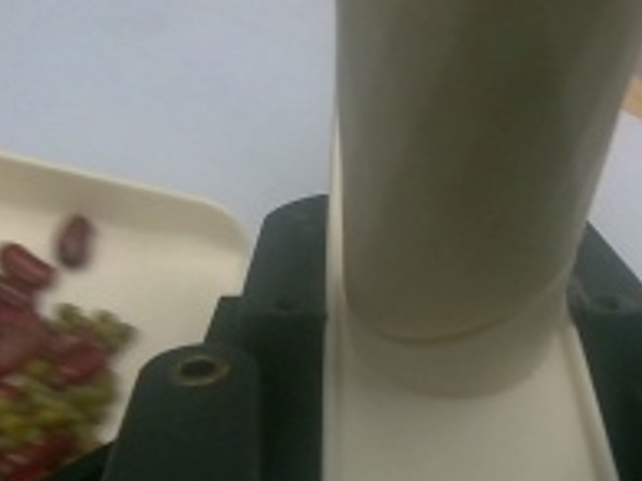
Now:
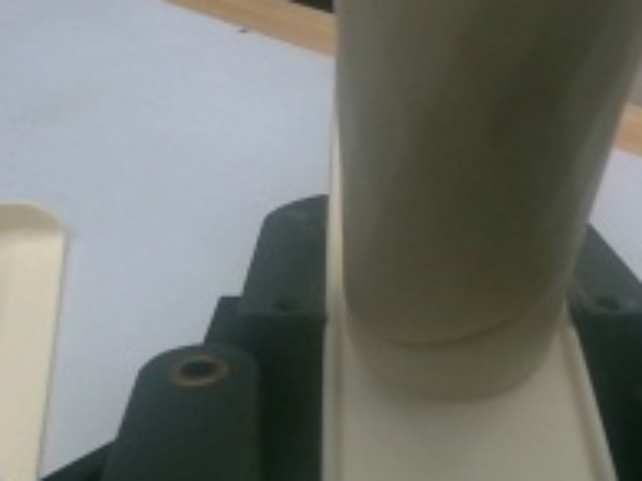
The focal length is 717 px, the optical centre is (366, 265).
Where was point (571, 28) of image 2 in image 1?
on the gripper
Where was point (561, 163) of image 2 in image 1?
on the gripper
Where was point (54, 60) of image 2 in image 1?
out of view
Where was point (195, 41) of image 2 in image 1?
out of view
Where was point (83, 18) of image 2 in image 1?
out of view
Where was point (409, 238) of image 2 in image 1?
on the gripper
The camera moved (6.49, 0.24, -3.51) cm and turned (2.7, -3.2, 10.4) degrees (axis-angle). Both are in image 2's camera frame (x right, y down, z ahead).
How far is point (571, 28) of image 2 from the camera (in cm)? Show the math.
In image 1: it moves with the camera, so can't triangulate
Estimated depth ≈ 5.6 cm
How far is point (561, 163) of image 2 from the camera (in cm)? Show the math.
In image 1: it moves with the camera, so can't triangulate
Estimated depth ≈ 6.7 cm
